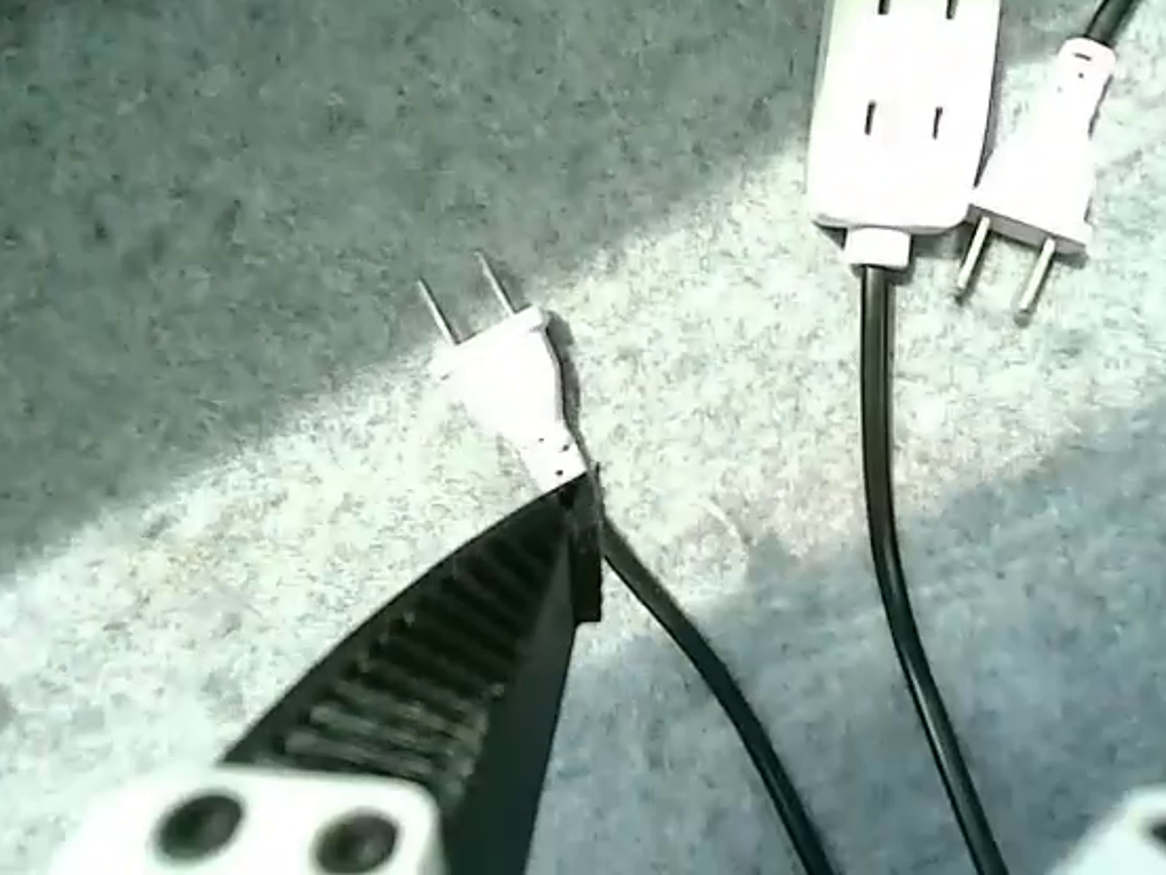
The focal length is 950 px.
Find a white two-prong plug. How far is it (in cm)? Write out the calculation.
Position in the image: (502, 374)
Edges: (451, 388), (557, 362)
Apparent span = sqrt((557 - 451)**2 + (388 - 362)**2) = 109 px
Physical span ~ 2.1 cm
Depth = focal length * physical span / apparent span = 950 * 2.1 / 109 = 18.3 cm
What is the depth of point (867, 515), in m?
0.19
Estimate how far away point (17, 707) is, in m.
0.20
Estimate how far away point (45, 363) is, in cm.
19.4
